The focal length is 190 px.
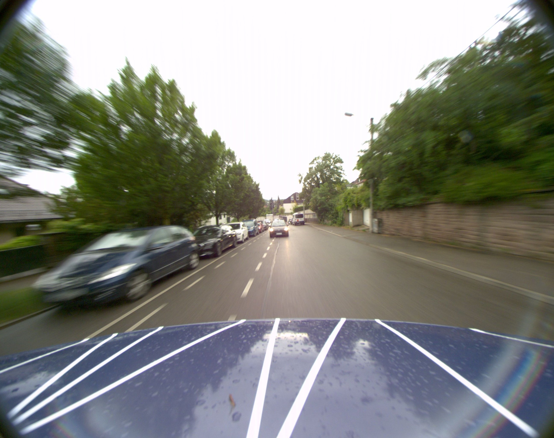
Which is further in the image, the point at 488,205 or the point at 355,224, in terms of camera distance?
the point at 355,224

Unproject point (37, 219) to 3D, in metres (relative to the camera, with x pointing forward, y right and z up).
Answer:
(12.05, -14.92, 0.10)

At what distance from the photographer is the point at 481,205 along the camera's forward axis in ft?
22.2

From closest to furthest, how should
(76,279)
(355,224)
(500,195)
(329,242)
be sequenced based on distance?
1. (76,279)
2. (500,195)
3. (329,242)
4. (355,224)

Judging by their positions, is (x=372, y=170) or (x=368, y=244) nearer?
(x=368, y=244)

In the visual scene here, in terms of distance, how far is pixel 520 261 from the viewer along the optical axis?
5502 mm

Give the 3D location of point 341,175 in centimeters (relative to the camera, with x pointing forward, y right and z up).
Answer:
(3424, 1122, 797)

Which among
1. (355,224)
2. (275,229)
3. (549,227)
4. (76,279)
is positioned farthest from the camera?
(355,224)

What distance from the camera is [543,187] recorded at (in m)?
6.74

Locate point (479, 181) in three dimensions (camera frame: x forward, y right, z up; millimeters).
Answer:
(6719, 6939, 1380)

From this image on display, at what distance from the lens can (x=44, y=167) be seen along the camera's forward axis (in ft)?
17.2

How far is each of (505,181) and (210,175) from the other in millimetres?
11803

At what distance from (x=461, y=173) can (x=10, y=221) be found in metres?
22.8

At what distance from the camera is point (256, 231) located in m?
20.5

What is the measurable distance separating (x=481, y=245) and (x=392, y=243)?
10.8 feet

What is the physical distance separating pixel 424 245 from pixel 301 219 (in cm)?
2991

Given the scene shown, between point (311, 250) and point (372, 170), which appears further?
point (372, 170)

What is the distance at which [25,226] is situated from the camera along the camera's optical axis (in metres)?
11.9

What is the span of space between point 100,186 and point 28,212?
35.4ft

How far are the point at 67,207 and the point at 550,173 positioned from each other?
24089mm

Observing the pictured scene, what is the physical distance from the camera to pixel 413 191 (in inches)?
400

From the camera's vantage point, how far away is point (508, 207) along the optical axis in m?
5.93

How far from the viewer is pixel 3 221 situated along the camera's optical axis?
1067 cm
